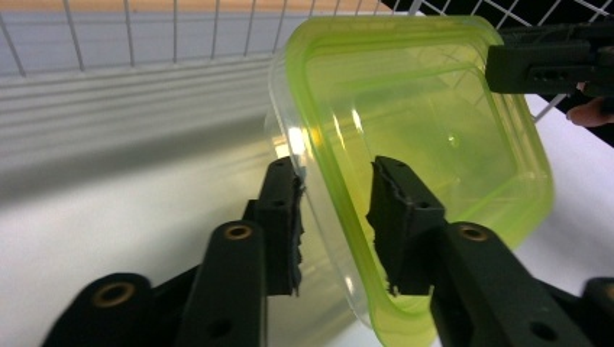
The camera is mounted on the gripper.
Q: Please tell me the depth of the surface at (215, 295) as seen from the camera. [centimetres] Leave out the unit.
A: 5.5
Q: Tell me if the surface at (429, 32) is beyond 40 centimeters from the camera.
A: no
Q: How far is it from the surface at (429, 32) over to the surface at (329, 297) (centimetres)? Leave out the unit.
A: 15.1
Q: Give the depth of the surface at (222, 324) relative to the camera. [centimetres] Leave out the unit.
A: 5.0
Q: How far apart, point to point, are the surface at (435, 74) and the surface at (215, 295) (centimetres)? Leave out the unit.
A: 18.2
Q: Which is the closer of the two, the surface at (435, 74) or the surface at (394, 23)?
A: surface at (394, 23)
